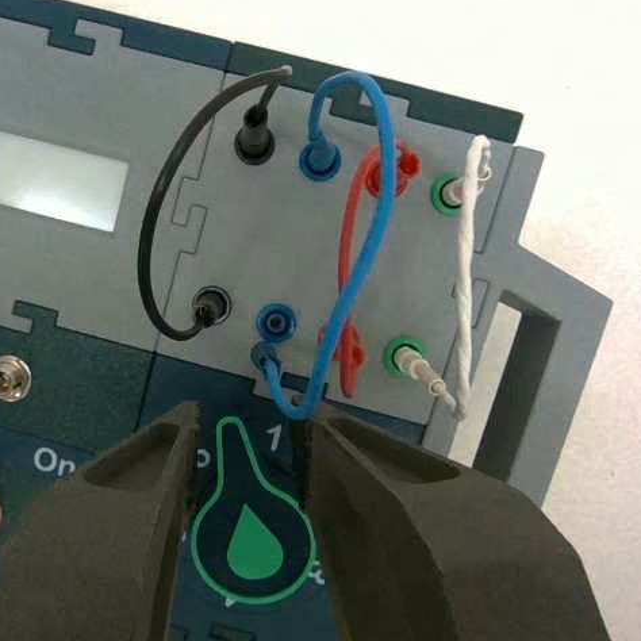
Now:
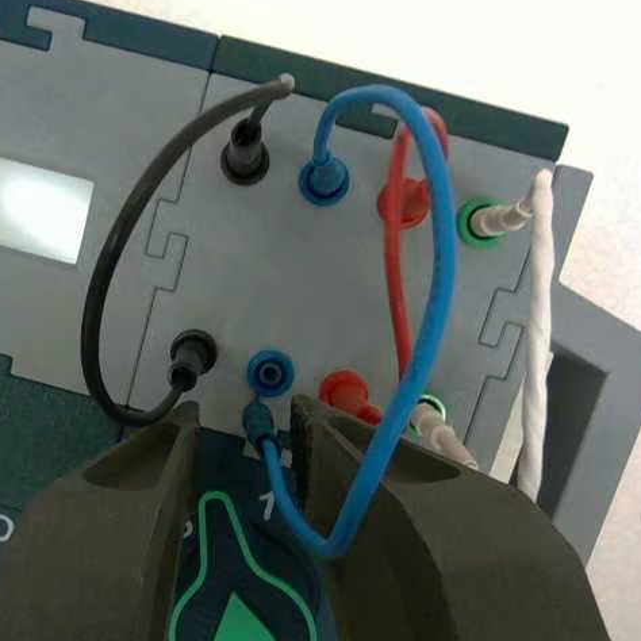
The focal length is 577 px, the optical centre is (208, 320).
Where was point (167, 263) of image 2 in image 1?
[189, 230]
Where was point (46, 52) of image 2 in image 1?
[90, 56]
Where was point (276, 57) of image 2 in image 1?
[279, 58]
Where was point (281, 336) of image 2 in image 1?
[285, 291]
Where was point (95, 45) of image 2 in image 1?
[130, 50]
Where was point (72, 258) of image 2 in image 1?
[109, 227]
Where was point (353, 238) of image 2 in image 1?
[345, 208]
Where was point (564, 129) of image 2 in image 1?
[519, 116]
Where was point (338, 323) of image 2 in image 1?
[333, 280]
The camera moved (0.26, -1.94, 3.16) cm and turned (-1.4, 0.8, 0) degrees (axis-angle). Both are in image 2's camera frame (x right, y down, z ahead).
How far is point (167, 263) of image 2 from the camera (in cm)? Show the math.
Match in image 1: (189, 230)
Lens distortion: small
With the camera's turn undone = (189, 230) rotated by (1.4, -0.8, 0) degrees = (181, 215)
Shift in y = 215 − 263 = -48 px
Pixels from centre = 215 − 320 = -105 px
Depth = (focal length × move down − pixels from centre × move ahead) / shift = (577 × (-1.94) − (-105) × 3.16) / (-48) = (-1119.38 − (-331.8)) / (-48) = -787.58 / (-48) = 16.4 cm
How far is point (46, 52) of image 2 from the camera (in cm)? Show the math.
Match in image 1: (90, 56)
Lens distortion: small
With the camera's turn undone = (90, 56) rotated by (1.4, -0.8, 0) degrees = (80, 38)
Shift in x = 80 − 46 = 34 px
Pixels from centre = 80 − 208 = -128 px
Depth = (focal length × move right − pixels from centre × move ahead) / shift = (577 × 0.26 − (-128) × 3.16) / 34 = (150.02 − (-404.48)) / 34 = 554.5 / 34 = 16.3 cm
